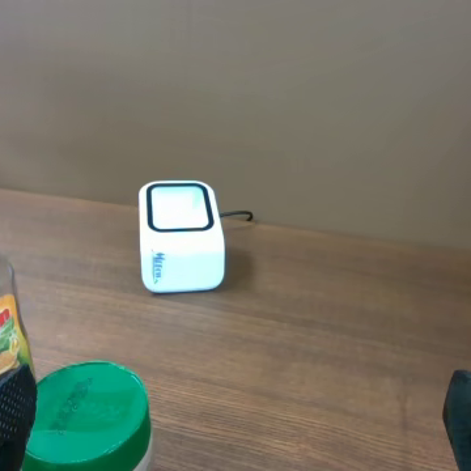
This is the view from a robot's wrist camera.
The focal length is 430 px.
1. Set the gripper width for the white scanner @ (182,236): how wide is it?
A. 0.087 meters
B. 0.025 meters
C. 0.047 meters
A
